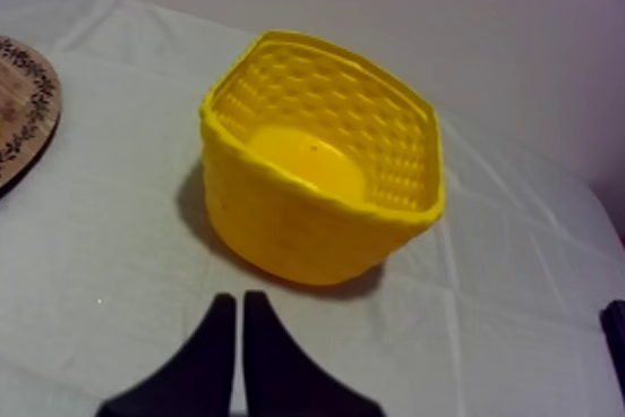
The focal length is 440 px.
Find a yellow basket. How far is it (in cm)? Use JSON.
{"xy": [322, 154], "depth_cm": 44.7}
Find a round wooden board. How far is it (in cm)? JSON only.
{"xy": [5, 79], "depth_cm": 37.9}
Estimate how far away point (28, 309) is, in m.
0.250
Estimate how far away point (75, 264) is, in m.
0.283
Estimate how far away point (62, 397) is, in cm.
22.1
